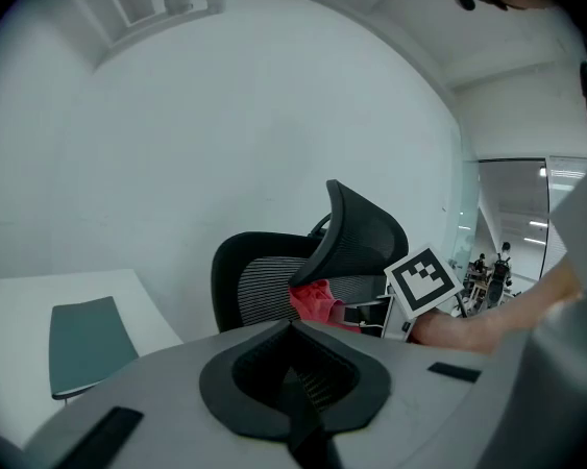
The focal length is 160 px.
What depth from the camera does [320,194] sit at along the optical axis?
24.02 inches

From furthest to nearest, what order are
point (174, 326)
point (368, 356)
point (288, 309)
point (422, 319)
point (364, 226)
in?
point (174, 326), point (364, 226), point (288, 309), point (422, 319), point (368, 356)

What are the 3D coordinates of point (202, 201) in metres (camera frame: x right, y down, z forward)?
(-0.299, -0.112, 0.474)

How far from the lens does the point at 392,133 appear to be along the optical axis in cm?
71.4

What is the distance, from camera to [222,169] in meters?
0.48

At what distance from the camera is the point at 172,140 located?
0.41 meters

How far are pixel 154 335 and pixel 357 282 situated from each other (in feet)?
1.51

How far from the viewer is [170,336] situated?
8.52 inches

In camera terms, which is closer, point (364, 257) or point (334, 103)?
point (364, 257)

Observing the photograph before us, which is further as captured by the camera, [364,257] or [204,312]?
[204,312]

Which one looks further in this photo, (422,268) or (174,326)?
(174,326)

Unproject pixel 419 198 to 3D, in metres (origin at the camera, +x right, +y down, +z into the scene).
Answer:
(0.797, -0.236, 0.841)

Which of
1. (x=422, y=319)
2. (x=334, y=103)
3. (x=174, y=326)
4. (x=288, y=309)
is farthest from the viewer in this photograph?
(x=334, y=103)

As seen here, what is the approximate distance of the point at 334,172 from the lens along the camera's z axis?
62.0 centimetres

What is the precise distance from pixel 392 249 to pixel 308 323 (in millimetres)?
366

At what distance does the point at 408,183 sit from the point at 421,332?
36.73 inches

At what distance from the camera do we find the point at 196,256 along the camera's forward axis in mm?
482

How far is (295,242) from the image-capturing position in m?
0.28

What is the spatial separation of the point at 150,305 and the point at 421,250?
1.696ft

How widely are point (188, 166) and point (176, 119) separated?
189 millimetres

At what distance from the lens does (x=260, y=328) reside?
0.09 metres

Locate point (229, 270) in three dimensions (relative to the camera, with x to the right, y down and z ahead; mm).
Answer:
(-80, 45, 185)

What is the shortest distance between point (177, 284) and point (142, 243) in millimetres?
190
